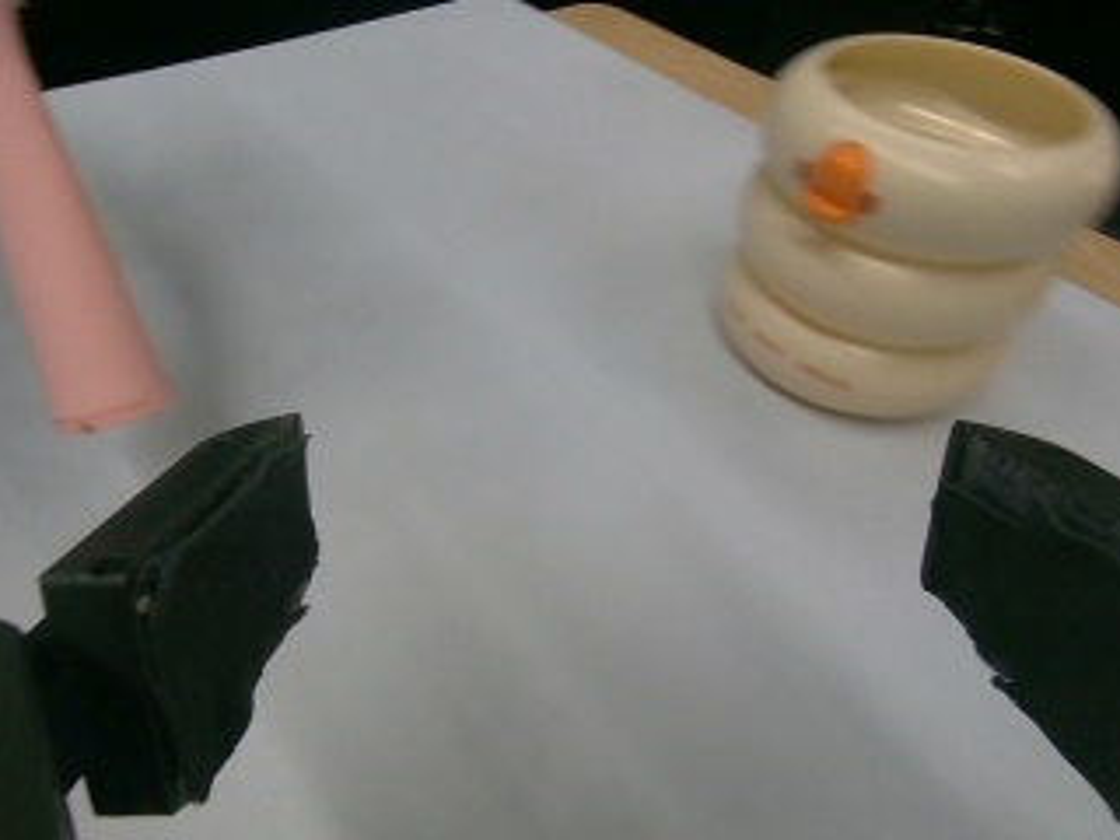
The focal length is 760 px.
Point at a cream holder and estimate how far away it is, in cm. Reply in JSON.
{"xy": [890, 302], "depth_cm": 22.6}
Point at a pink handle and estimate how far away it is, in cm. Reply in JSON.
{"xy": [106, 386], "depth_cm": 18.2}
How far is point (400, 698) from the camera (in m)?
0.191
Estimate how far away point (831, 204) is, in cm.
21.2
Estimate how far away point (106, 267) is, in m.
0.190
